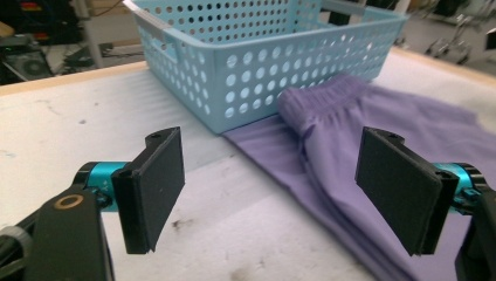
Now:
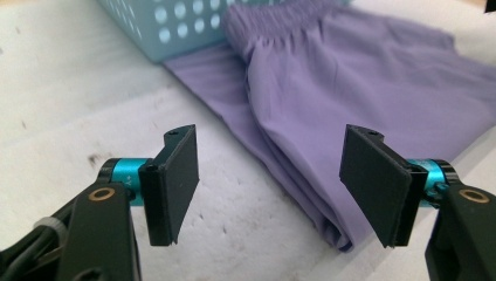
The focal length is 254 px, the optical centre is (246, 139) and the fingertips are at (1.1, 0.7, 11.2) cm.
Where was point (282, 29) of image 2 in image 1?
[328, 108]
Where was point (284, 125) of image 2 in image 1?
[348, 196]
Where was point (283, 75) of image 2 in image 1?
[337, 149]
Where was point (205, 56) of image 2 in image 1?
[260, 129]
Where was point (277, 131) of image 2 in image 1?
[347, 202]
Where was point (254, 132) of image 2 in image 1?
[318, 201]
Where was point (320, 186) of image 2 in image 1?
[398, 255]
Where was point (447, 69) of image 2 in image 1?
[478, 143]
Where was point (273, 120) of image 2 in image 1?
[337, 190]
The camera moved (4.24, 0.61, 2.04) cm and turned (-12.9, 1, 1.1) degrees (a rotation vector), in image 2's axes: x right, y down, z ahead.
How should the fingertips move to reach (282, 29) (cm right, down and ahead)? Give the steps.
Same point in image 1: (328, 108)
Lens distortion: small
Without the rotation = (328, 108) rotated by (12.9, -1, -1.1) degrees = (326, 46)
Parallax in x = 326 − 282 = 44 px
Pixels from centre = 326 − 246 = 80 px
Depth = (focal length × move right − pixels from centre × move ahead) ÷ parallax = (254 × 4.24 − 80 × 2.04) ÷ 44 = (1076.96 − 163.2) ÷ 44 = 913.76 ÷ 44 = 20.8 cm
Right of the camera = (x − centre x) × depth ÷ focal length = (282 − 246) × 20.8 ÷ 254 = 2.9 cm
Down from the camera = (y − centre y) × depth ÷ focal length = (29 − 139) × 20.8 ÷ 254 = -9.0 cm
From the fingertips = (right, down, depth) − fingertips = (2.9, -9.0, 20.8) − (1.1, 0.7, 11.2) = (1.8, -9.7, 9.6) cm
Would the fingertips close on that exact spot? no
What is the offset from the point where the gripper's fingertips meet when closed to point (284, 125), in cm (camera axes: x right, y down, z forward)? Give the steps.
Same point in image 1: (348, 196)
Lens distortion: small
Without the rotation = (348, 196) rotated by (12.9, -1, -1.1) degrees = (341, 136)
Parallax in x = 341 − 284 = 57 px
Pixels from centre = 341 − 246 = 95 px
Depth = (focal length × move right − pixels from centre × move ahead) ÷ parallax = (254 × 4.24 − 95 × 2.04) ÷ 57 = (1076.96 − 193.8) ÷ 57 = 883.16 ÷ 57 = 15.5 cm
Right of the camera = (x − centre x) × depth ÷ focal length = (284 − 246) × 15.5 ÷ 254 = 2.3 cm
Down from the camera = (y − centre y) × depth ÷ focal length = (125 − 139) × 15.5 ÷ 254 = -0.9 cm
From the fingertips = (right, down, depth) − fingertips = (2.3, -0.9, 15.5) − (1.1, 0.7, 11.2) = (1.2, -1.6, 4.3) cm
Would the fingertips close on that exact spot? no
